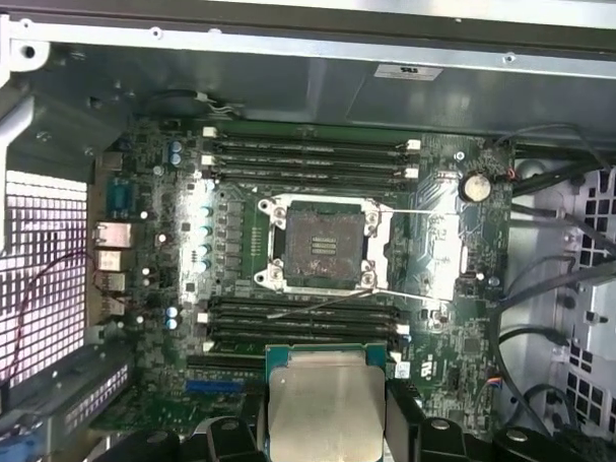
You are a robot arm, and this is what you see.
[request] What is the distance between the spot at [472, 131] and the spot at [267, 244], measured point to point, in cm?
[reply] 17.8 cm
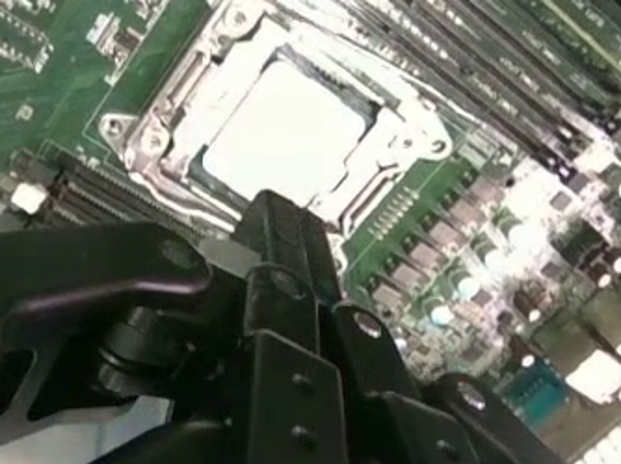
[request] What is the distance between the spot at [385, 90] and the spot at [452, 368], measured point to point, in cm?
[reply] 12.6 cm
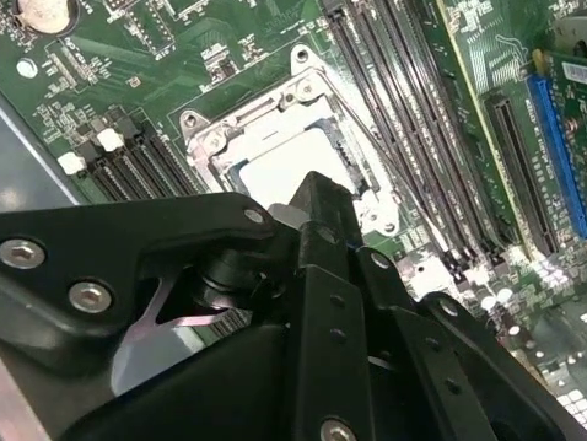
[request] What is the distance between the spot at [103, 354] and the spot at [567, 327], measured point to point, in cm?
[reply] 27.0 cm
